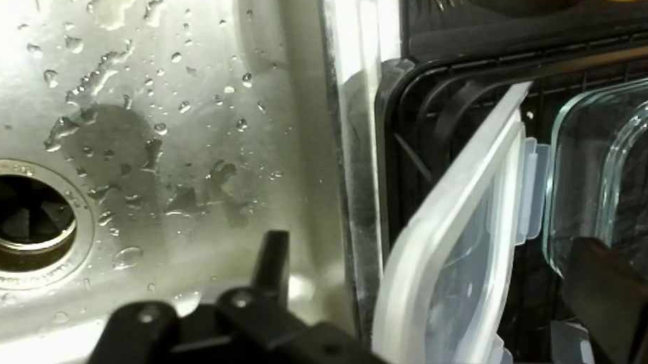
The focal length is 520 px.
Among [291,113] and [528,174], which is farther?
[291,113]

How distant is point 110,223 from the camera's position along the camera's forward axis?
1.409 feet

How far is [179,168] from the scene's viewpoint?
42.5 centimetres

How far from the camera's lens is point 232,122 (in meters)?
0.420

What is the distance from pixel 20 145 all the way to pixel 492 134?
0.357 meters

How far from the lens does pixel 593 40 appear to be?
0.911 feet

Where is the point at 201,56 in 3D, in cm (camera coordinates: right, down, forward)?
(-9.2, -9.4, 39.5)

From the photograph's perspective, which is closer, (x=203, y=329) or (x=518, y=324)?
(x=203, y=329)

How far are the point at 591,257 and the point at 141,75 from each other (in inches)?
13.40

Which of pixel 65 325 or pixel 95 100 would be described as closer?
pixel 95 100

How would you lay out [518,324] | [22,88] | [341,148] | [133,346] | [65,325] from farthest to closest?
[65,325] > [22,88] > [518,324] > [341,148] > [133,346]

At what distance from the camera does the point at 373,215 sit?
310 millimetres

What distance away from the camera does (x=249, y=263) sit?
0.472 m

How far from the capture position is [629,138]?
232 millimetres

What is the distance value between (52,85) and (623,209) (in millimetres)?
405

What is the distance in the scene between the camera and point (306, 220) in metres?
0.460

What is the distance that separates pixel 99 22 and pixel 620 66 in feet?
1.101

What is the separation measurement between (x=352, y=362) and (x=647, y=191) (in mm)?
326

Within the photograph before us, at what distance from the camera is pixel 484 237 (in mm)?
284

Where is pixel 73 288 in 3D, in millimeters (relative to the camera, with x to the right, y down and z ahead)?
(-212, 91, 442)

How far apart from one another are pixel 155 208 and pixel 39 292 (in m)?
0.121

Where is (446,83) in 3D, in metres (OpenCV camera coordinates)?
(0.052, -0.042, 0.220)

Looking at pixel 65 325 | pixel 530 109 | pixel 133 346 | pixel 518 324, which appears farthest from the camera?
pixel 65 325
